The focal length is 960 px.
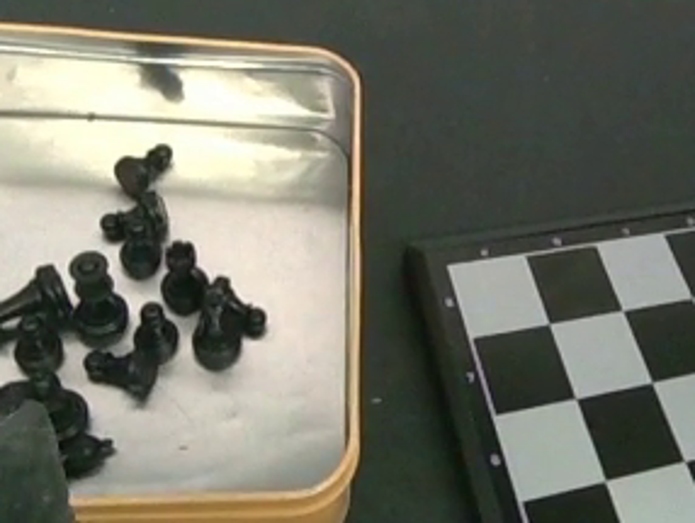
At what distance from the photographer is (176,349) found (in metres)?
0.366

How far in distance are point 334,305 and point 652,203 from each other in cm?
15.2

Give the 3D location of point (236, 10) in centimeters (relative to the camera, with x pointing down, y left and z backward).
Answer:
(-12.2, 5.3, -46.8)

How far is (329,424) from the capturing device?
0.356 meters

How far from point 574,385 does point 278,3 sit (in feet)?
0.796

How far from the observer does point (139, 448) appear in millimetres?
348

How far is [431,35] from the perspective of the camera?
0.469m

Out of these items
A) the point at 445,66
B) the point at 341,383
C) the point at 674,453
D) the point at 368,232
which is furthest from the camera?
the point at 445,66

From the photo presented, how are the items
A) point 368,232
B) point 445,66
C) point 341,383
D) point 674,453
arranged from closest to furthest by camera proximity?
point 674,453 < point 341,383 < point 368,232 < point 445,66

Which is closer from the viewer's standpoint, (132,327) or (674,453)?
(674,453)

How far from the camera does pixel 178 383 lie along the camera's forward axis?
36.2cm

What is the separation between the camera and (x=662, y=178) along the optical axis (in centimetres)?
42.7

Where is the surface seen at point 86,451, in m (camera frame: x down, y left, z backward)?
(0.061, 0.084, -0.339)

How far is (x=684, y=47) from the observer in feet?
1.566

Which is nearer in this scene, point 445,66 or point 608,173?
point 608,173

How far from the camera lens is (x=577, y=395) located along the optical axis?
35.0cm

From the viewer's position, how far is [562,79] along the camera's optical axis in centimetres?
45.8

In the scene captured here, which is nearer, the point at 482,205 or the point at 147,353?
the point at 147,353

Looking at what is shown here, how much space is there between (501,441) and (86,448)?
139 millimetres

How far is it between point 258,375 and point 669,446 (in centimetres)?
15.2

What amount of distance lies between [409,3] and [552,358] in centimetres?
21.3

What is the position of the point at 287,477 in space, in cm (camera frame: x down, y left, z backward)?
(7.3, 1.9, -34.5)

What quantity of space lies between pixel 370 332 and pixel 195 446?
0.075m
